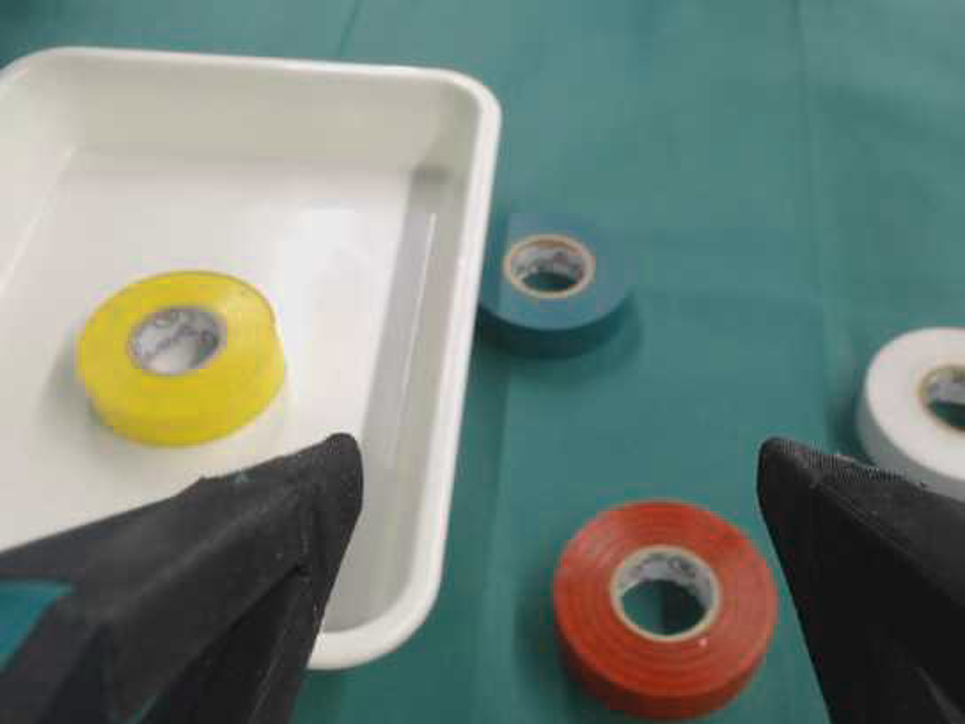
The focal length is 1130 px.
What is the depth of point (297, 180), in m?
0.52
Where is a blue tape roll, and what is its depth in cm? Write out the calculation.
Pixel: (564, 320)
Opposite edges: (498, 270), (624, 313)
Size in the image = sqrt((624 - 498)**2 + (313 - 270)**2) = 133 px
Physical size ~ 5.5 cm
Depth = focal length * physical size / size in the image = 1130 * 5.5 / 133 = 46.7 cm
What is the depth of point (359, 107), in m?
0.51
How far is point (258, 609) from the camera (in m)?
0.14
